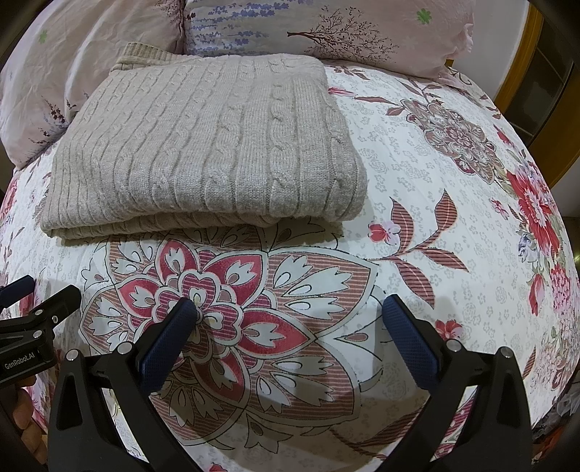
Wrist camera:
which of the spot at pixel x=171, y=245 and the spot at pixel x=300, y=341 does the camera see from farther away The spot at pixel x=171, y=245
Depth comparison between the spot at pixel x=378, y=212 and the spot at pixel x=311, y=329: which is farther? The spot at pixel x=378, y=212
i need the depth for the spot at pixel x=330, y=273
Report lengths in cm. 14.2 centimetres
the camera and the spot at pixel x=319, y=306 less than 9 centimetres apart? Nope
